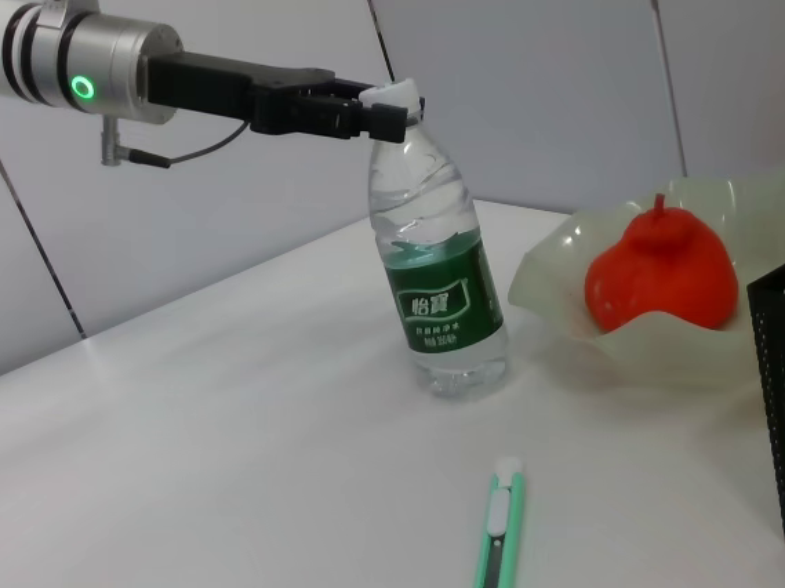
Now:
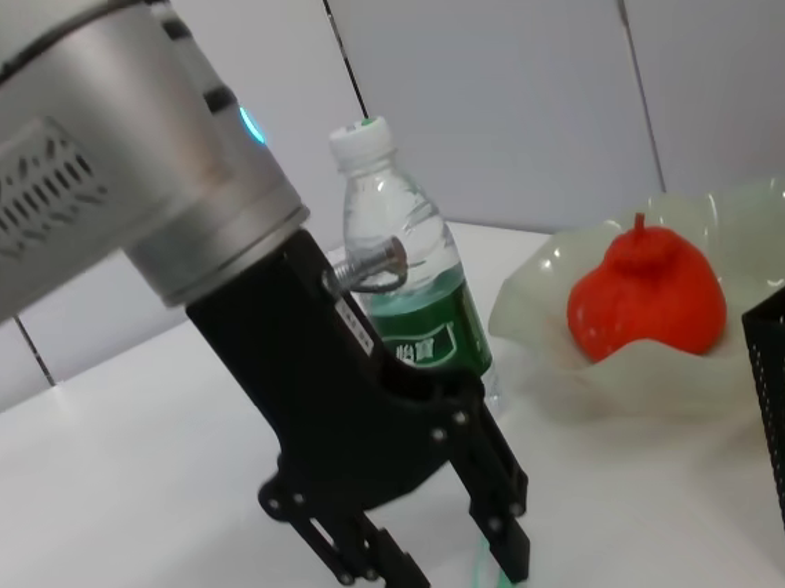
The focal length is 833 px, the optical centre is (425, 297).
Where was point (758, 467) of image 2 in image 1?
[758, 434]
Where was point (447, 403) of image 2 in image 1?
moved
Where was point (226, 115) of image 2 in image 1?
moved
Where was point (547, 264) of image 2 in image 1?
[567, 240]
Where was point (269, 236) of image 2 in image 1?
moved
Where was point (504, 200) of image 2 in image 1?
[527, 179]
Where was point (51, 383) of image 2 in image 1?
[82, 334]
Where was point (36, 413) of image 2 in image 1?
[67, 361]
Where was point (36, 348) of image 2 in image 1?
[68, 299]
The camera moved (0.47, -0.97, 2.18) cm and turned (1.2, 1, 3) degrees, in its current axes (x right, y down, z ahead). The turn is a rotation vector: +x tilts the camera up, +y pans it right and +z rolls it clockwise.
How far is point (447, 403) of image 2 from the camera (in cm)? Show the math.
In image 1: it moved, so can't triangulate
Estimated depth ~ 26.3 cm
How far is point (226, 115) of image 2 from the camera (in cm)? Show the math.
In image 1: it moved, so can't triangulate
Estimated depth ~ 23.9 cm
